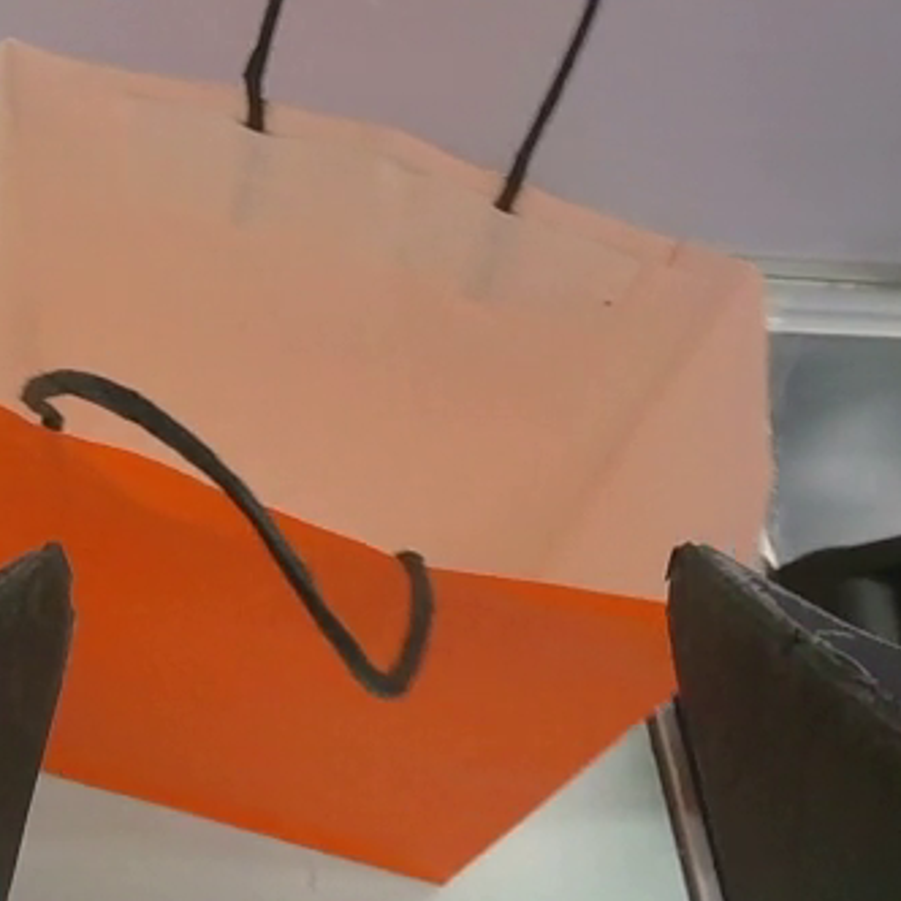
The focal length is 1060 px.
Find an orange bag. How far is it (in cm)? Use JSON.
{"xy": [519, 394], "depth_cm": 33.0}
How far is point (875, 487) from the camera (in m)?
0.601
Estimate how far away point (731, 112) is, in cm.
56.9
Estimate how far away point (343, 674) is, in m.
0.278
